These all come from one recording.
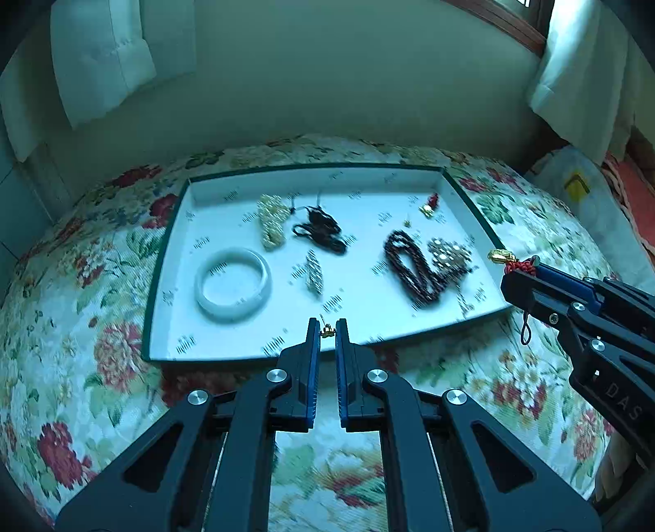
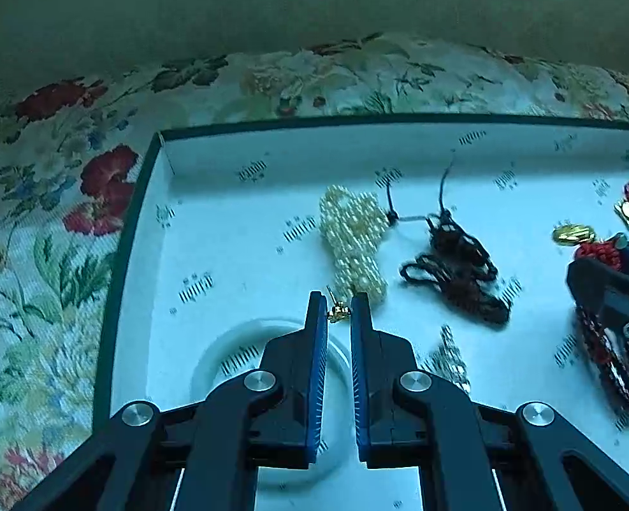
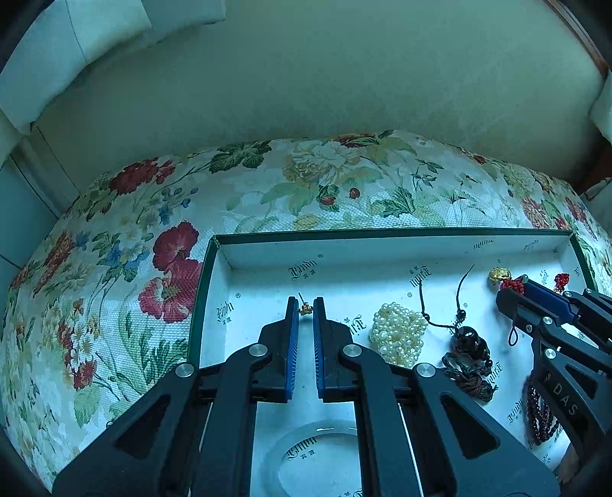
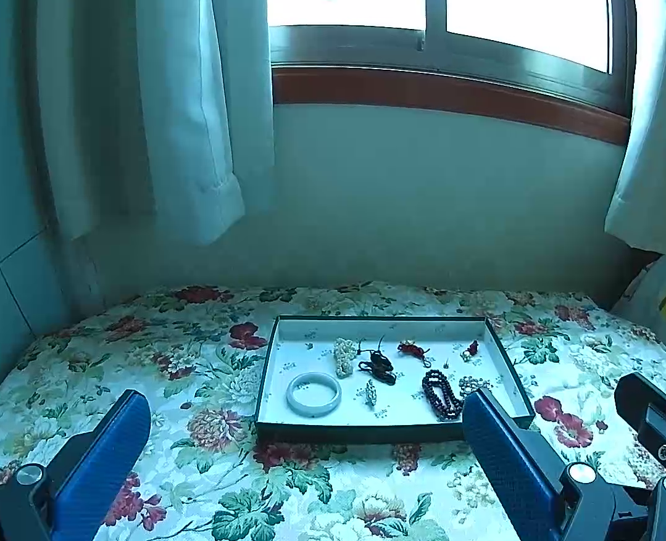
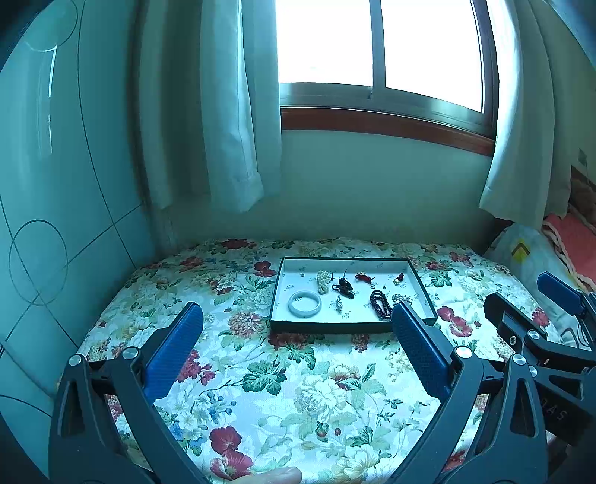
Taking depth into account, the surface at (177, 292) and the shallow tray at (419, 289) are 0.577 metres apart.
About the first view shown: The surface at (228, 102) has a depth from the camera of 0.373 metres.
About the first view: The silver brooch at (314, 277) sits 0.217 metres from the camera.
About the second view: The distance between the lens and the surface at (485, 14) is 0.358 metres.
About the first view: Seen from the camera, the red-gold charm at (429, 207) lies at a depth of 0.288 metres.
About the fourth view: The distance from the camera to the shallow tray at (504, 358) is 0.486 metres.
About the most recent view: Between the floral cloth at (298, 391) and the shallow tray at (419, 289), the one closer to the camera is the floral cloth.
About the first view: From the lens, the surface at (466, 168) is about 0.432 metres away.
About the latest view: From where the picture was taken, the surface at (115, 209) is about 0.549 metres away.
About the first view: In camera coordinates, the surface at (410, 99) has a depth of 0.437 metres.
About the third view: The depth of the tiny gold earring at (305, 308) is 0.132 metres.
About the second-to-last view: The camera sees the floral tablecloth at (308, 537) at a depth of 0.294 metres.
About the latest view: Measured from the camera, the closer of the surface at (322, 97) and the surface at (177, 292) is the surface at (177, 292).
